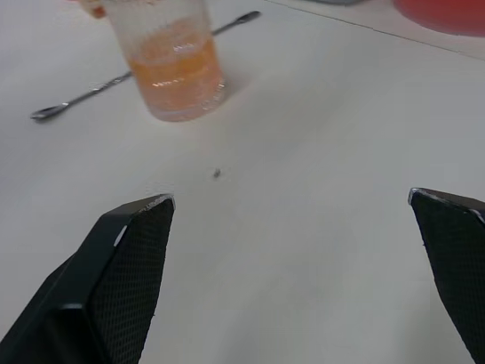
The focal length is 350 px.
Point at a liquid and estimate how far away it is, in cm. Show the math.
Location: (175, 68)
Edges: (161, 29), (197, 115)
Size in pixels = √((197 - 161)² + (115 - 29)²) = 93 px
True size ≈ 7.1 cm
Depth = focal length × true size / size in pixels = 350 × 7.1 / 93 = 26.7 cm
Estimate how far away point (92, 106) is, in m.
0.31
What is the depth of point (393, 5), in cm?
37.1
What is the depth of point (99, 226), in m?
0.07
